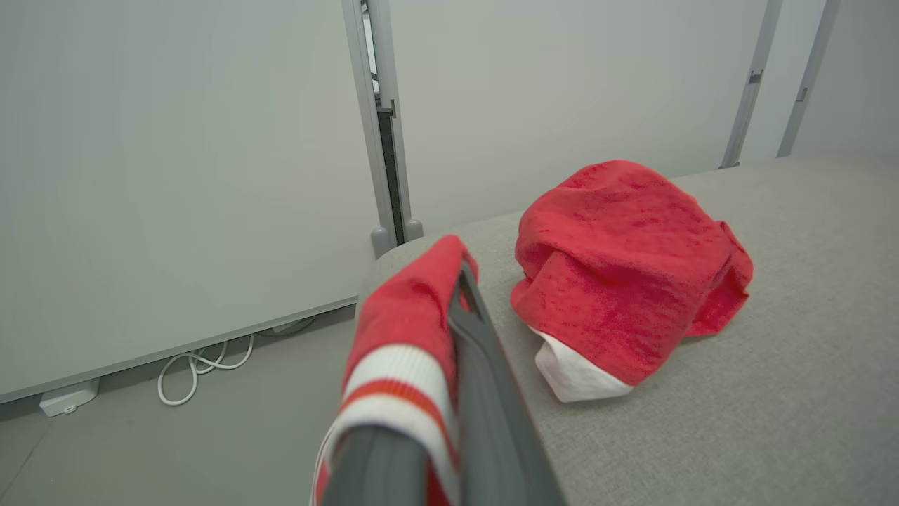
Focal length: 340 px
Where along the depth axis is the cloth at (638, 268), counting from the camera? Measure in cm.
20

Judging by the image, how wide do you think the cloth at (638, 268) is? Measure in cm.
13

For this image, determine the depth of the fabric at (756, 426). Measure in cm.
20

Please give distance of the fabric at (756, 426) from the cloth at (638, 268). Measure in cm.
12

